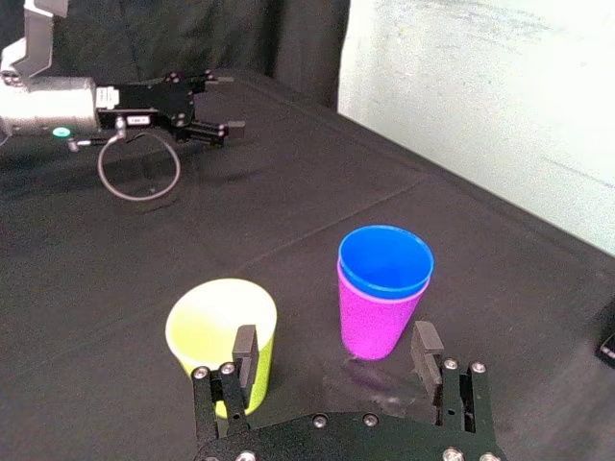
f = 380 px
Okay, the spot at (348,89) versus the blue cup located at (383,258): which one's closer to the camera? It looks like the blue cup located at (383,258) is nearer.
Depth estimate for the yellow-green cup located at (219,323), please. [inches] Roughly 10.0 in.
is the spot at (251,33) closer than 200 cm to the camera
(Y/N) Y.
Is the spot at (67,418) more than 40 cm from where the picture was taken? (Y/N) N.
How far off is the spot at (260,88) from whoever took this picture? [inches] I'd say 29.9 in.
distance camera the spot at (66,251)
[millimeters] 379 mm, roughly.
